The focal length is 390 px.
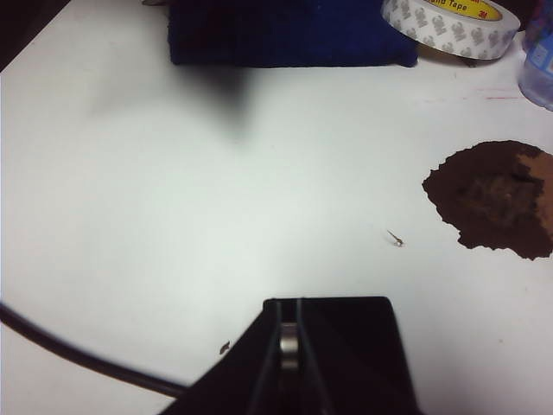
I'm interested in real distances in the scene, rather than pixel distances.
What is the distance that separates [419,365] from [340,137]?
0.146 meters

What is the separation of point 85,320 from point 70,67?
22.5 centimetres

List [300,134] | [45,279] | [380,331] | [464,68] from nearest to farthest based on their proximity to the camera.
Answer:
[380,331] → [45,279] → [300,134] → [464,68]

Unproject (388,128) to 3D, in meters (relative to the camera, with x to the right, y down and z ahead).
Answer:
(0.071, -0.052, 0.263)

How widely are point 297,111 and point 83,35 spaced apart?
21.8 centimetres

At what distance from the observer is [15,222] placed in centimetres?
19.5

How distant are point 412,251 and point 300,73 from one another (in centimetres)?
17.6

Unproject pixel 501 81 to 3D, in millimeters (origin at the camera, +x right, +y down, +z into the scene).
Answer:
(175, -99, 314)

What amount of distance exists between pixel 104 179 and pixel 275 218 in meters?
0.098

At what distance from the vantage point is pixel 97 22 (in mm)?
367

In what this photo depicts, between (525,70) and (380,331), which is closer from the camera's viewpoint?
(380,331)

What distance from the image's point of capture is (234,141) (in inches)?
9.74

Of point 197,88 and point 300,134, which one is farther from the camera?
point 197,88

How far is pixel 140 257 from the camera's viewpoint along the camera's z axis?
0.185 m

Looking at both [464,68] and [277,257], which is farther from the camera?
[464,68]

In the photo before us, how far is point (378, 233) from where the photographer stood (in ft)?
0.663

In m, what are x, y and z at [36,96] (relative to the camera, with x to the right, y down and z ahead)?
(-0.172, -0.077, 0.276)

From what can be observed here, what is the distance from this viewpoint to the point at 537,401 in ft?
0.491

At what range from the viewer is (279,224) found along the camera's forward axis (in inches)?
8.00

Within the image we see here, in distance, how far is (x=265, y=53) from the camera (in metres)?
0.307

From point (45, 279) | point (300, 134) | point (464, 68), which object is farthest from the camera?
point (464, 68)

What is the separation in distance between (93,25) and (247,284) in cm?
31.5

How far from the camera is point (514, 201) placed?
0.222 m
